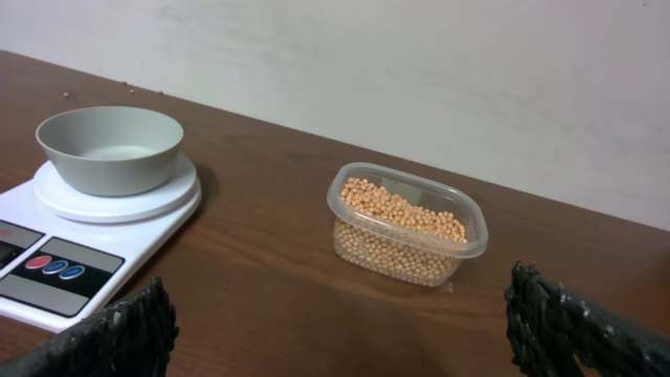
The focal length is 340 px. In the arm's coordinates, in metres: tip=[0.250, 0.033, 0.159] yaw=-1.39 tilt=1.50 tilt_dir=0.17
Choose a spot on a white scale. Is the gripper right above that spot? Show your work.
White scale: pixel (80, 239)
Going straight down, the gripper lands: below the image
Gap right in the image ≈ -0.187 m
Gap up in the image ≈ 0.157 m
Image right, in the arm's axes = (cos(yaw), sin(yaw)) = (cos(-1.39), sin(-1.39)) = (0.180, -0.984)
Image up, in the arm's axes = (-sin(yaw), cos(yaw)) = (0.984, 0.180)
Move = gap right × image right + gap up × image up = -0.187 × (0.180, -0.984) + 0.157 × (0.984, 0.180) = (0.121, 0.212) m
New position = tip + move = (0.250, 0.033) + (0.121, 0.212) = (0.371, 0.245) m
Length of the move = √(0.121² + 0.212²) = 0.244 m
Lined up (within 0.02 m)? 0.244 ≥ 0.02, so no
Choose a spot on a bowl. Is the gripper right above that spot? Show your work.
Bowl: pixel (110, 145)
Going straight down, the gripper lands: below the image
Gap right in the image ≈ -0.225 m
Gap up in the image ≈ 0.273 m
Image right, in the arm's axes = (cos(yaw), sin(yaw)) = (cos(-1.39), sin(-1.39)) = (0.180, -0.984)
Image up, in the arm's axes = (-sin(yaw), cos(yaw)) = (0.984, 0.180)
Move = gap right × image right + gap up × image up = -0.225 × (0.180, -0.984) + 0.273 × (0.984, 0.180) = (0.228, 0.271) m
New position = tip + move = (0.250, 0.033) + (0.228, 0.271) = (0.478, 0.304) m
Length of the move = √(0.228² + 0.271²) = 0.354 m
Lined up (within 0.02 m)? 0.354 ≥ 0.02, so no
